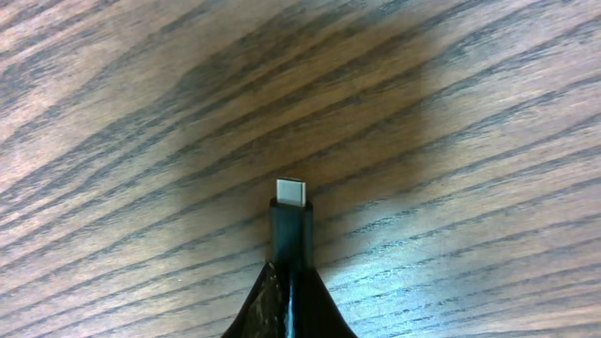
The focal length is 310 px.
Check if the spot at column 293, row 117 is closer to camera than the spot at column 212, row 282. yes
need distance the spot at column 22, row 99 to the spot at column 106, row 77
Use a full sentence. The direct distance between the spot at column 22, row 99 and the spot at column 106, row 77 works out to 28 mm.
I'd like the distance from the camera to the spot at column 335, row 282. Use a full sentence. The camera's distance to the spot at column 335, row 282 comes out to 97 mm.
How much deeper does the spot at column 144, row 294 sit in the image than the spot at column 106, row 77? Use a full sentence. The difference in camera distance, the spot at column 144, row 294 minus the spot at column 106, row 77, is 26 mm.
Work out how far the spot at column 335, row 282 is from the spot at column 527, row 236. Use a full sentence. The direct distance between the spot at column 335, row 282 and the spot at column 527, row 236 works out to 57 mm.
